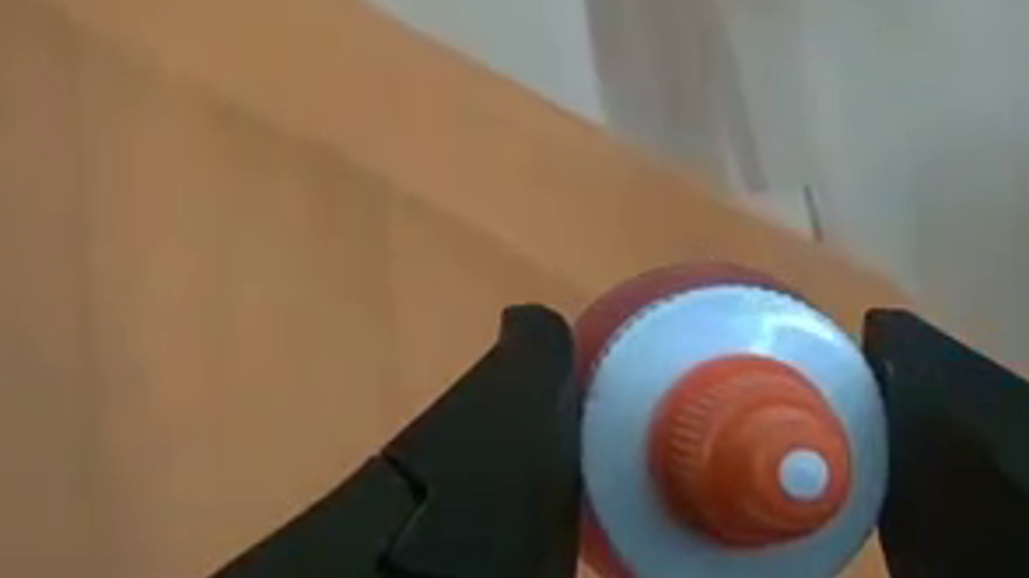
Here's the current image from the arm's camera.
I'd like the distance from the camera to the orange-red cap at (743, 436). 8.5 centimetres.
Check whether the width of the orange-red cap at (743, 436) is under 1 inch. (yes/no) Yes.
